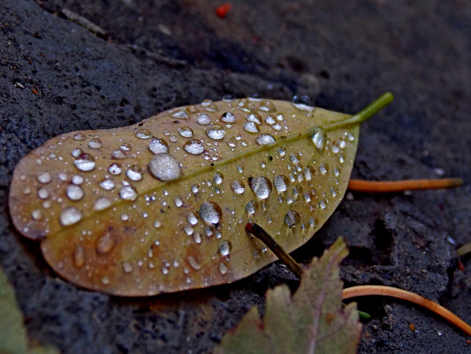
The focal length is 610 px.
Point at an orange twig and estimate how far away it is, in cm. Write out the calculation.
Location: (402, 185)
Edge pixels: (348, 187), (462, 183)
Span in pixels = sqrt((462 - 348)^2 + (187 - 183)^2) = 114 px
True span ≈ 1.4 cm
Depth = focal length * true span / span in pixels = 610 * 1.4 / 114 = 7.5 cm
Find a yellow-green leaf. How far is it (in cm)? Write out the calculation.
Location: (184, 193)
Edge pixels: (17, 227), (390, 99)
Span in pixels = sqrt((390 - 17)^2 + (227 - 99)^2) = 394 px
True span ≈ 3.6 cm
Depth = focal length * true span / span in pixels = 610 * 3.6 / 394 = 5.6 cm
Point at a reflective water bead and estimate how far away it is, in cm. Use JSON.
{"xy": [164, 167], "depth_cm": 5.6}
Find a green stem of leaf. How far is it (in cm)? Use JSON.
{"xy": [365, 112], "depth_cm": 7.2}
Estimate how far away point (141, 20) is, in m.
0.080
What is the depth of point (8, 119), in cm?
5.8
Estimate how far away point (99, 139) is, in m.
0.057
